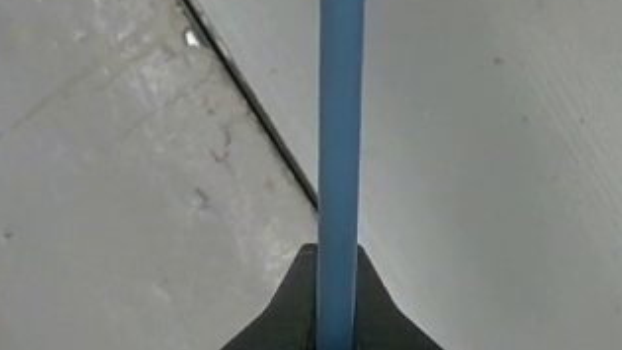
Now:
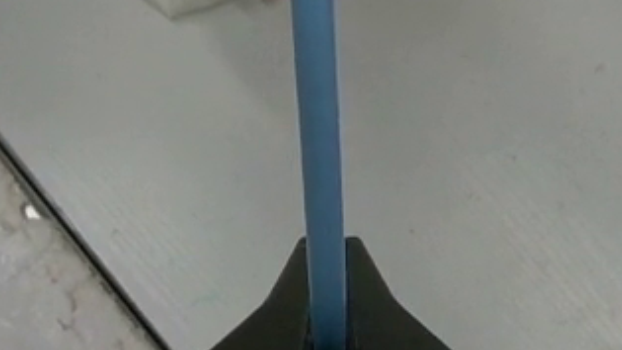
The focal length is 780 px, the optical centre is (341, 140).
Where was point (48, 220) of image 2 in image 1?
[208, 50]
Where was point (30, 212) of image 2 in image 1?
[191, 39]
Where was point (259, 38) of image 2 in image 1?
out of view
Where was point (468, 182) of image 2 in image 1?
out of view
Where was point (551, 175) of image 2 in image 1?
out of view
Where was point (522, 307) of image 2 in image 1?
out of view
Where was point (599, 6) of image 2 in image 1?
out of view
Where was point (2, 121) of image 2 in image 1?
out of view
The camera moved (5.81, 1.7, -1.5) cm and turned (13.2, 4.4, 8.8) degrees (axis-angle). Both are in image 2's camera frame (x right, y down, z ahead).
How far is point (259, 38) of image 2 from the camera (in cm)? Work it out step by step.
Match in image 1: out of view, so can't triangulate
Depth ≈ 43.8 cm
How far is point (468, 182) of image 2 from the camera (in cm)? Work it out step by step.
Match in image 1: out of view, so can't triangulate
Depth ≈ 41.2 cm
